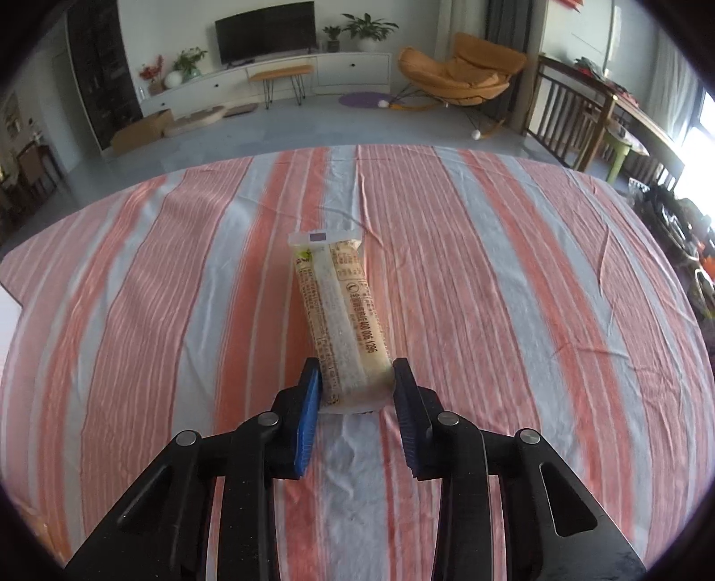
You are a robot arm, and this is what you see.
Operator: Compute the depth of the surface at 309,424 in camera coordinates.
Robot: It's 8.3 cm away.
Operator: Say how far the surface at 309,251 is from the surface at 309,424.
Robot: My estimate is 8.7 cm.
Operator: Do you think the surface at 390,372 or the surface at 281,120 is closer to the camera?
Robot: It's the surface at 390,372.
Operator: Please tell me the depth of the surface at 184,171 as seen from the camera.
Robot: Around 23.5 cm.
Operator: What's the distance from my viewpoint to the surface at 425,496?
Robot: I'd say 9.0 cm.
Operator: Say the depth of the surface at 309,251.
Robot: The surface at 309,251 sits about 13.9 cm away.
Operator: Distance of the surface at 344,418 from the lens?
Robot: 11.1 cm, roughly.
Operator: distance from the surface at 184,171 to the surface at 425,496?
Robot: Just about 34.0 cm.
